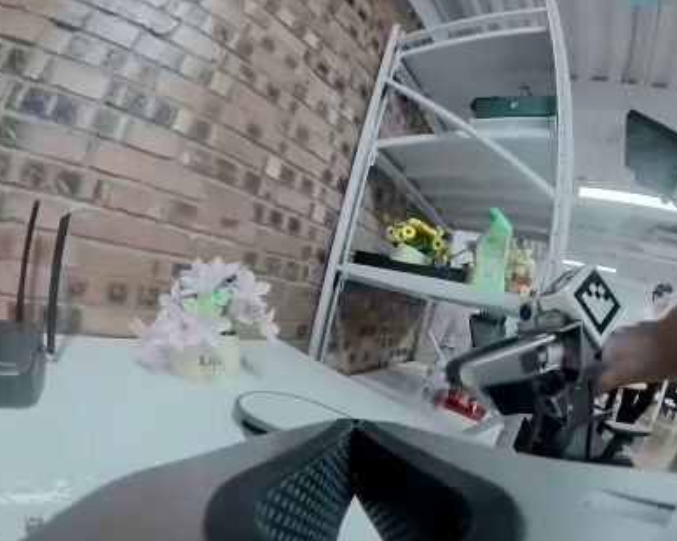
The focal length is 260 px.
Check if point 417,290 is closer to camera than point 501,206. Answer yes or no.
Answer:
Yes.
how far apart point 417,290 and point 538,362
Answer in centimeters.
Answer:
The distance separating point 417,290 and point 538,362 is roughly 42.4 cm.
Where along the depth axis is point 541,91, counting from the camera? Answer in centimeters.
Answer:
Point 541,91 has a depth from the camera of 75.6 cm.
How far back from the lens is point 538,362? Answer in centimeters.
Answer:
Point 538,362 sits 18.9 cm from the camera.
